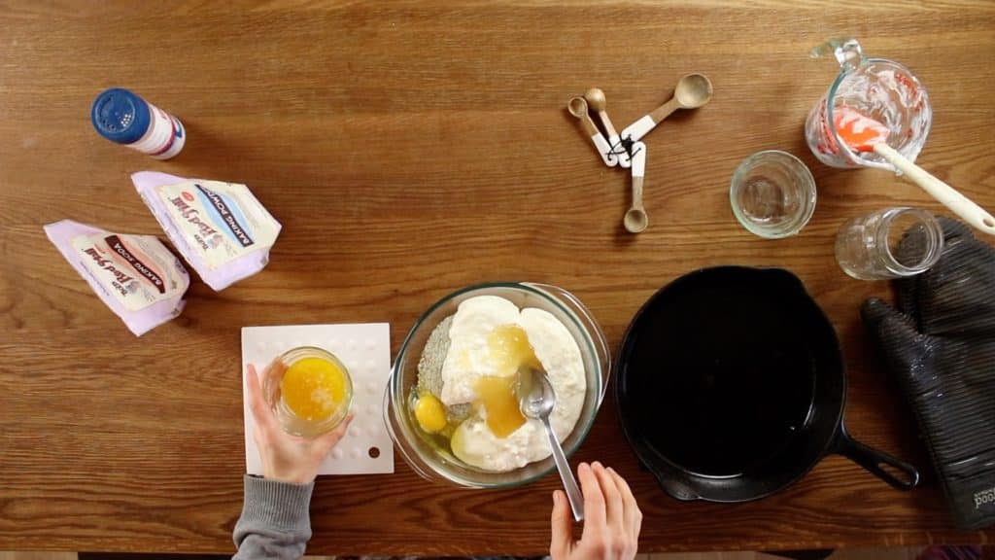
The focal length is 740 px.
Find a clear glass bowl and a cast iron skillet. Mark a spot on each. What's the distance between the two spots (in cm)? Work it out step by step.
Clear glass bowl: pixel (408, 382), depth ≈ 85.9 cm
Cast iron skillet: pixel (737, 386), depth ≈ 84.6 cm
Gap across the image ≈ 37.8 cm
Depth gap = 85.9 - 84.6 = 1.3 cm
Total distance = √(gap across the image² + depth gap²) = √(37.8² + 1.3²) = 37.8 cm
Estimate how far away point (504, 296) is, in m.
0.846
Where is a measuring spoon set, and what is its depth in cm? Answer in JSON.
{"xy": [633, 133], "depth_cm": 91.2}
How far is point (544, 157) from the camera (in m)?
0.924
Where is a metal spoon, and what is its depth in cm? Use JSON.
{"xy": [540, 409], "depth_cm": 79.6}
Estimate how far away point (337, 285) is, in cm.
92.4
